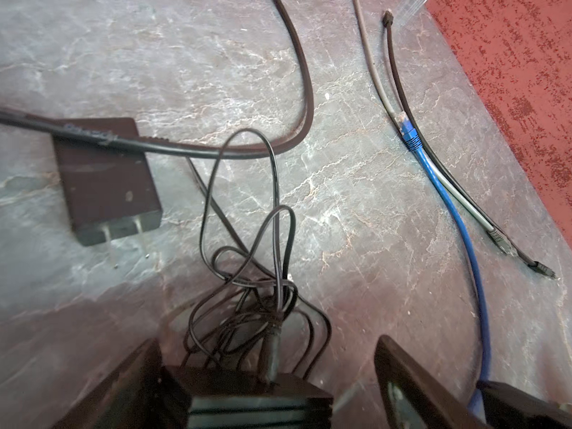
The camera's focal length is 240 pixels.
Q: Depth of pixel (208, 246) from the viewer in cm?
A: Its depth is about 13.8 cm.
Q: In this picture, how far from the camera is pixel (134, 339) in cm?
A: That's 10.6 cm.
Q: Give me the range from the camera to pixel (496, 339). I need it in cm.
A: 25.6 cm, roughly.
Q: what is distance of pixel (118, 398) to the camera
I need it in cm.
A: 6.5 cm, roughly.
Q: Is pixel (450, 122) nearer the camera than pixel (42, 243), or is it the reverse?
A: Pixel (42, 243) is closer.
